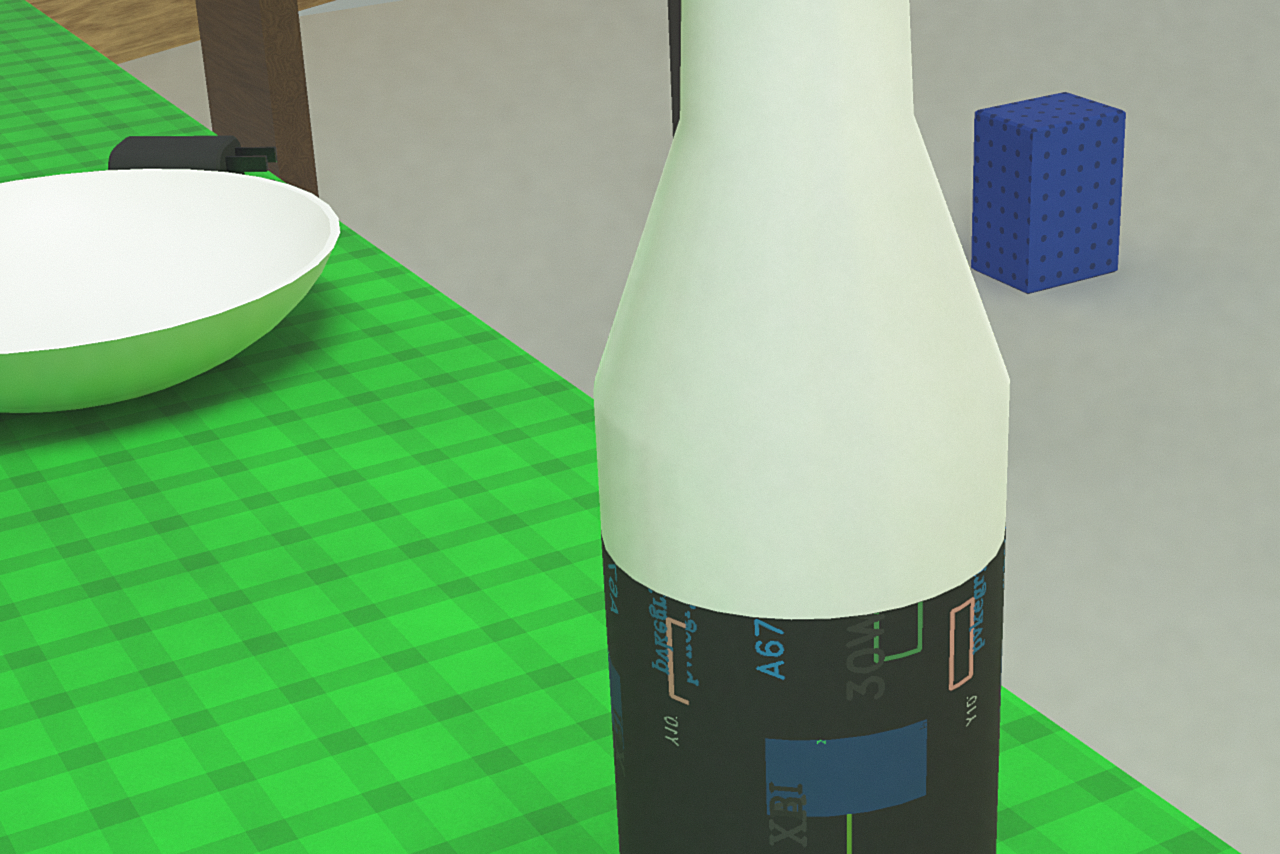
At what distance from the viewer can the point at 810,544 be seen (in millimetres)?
280

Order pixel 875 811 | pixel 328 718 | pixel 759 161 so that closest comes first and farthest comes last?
pixel 759 161
pixel 875 811
pixel 328 718

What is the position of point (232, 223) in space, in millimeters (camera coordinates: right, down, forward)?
(-146, -73, 749)

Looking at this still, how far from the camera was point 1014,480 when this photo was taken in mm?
2622

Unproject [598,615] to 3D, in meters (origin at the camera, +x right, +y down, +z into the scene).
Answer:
(-0.010, 0.047, 0.525)

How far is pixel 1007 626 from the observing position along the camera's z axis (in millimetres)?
2288

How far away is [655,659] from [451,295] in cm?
305.5

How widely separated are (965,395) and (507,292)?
3065 millimetres

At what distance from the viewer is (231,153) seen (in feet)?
2.79

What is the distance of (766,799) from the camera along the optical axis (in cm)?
29.8

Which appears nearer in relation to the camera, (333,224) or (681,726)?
(681,726)

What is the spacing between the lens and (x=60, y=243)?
0.76 metres

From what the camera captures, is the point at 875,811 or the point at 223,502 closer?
the point at 875,811

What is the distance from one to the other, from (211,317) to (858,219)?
15.05 inches

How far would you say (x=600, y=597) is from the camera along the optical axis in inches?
21.01

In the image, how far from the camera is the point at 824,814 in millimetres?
298

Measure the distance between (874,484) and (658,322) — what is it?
0.04m

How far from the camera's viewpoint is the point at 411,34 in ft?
16.41

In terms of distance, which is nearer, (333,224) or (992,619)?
(992,619)

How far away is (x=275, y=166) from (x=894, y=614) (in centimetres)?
192.4

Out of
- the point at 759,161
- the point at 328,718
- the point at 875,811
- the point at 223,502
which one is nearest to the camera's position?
the point at 759,161

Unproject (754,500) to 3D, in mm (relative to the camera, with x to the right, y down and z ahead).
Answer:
(15, 10, 279)

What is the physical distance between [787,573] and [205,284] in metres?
0.49
